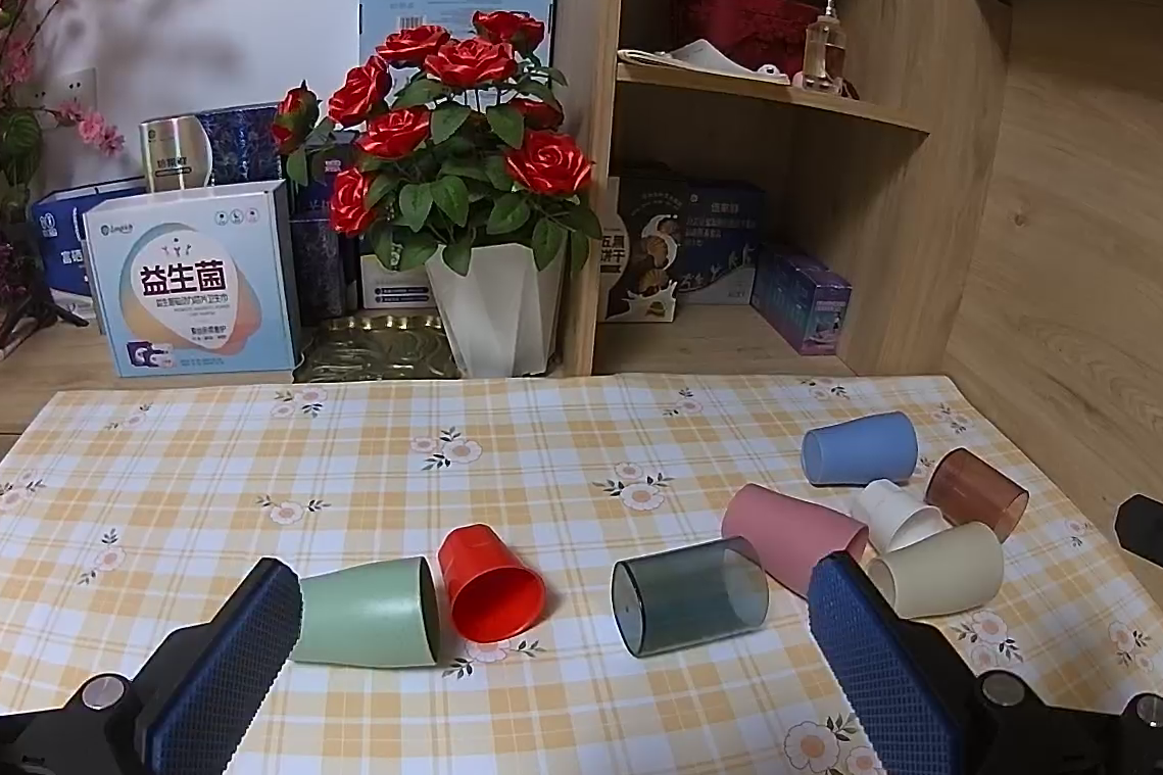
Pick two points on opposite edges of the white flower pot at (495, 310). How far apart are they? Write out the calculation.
True size ≈ 13.4 cm
Edge pixels: (440, 313), (555, 308)
Size in the image = √((555 − 440)² + (313 − 308)²) = 115 px
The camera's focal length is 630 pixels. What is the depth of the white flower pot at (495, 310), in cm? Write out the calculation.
Depth = focal length × true size / size in the image = 630 × 13.4 / 115 = 73.4 cm
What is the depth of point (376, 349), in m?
0.834
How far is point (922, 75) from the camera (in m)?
0.628
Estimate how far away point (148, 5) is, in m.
0.734
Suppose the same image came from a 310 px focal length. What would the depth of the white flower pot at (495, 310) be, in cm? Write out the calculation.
Depth = focal length × true size / size in the image = 310 × 13.4 / 115 = 36.1 cm
